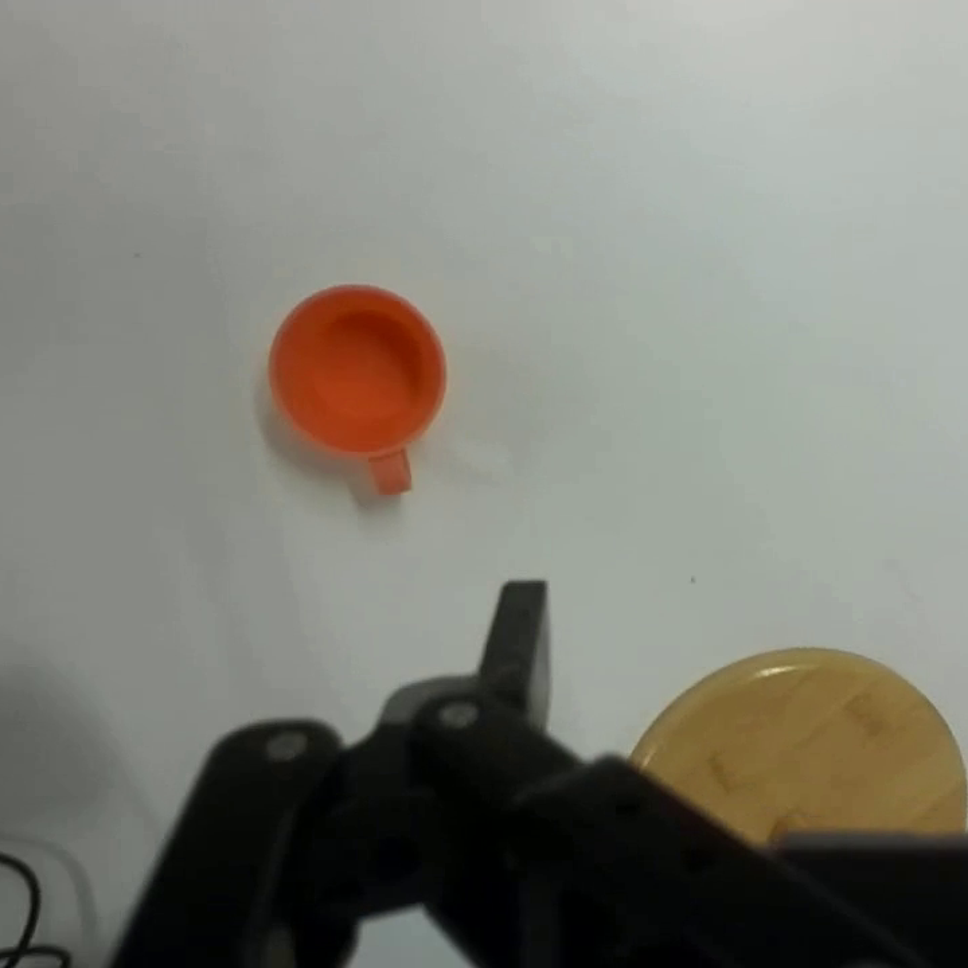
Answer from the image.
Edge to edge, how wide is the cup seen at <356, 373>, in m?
Close to 0.062 m.
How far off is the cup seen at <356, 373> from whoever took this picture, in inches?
It's 14.4 in away.
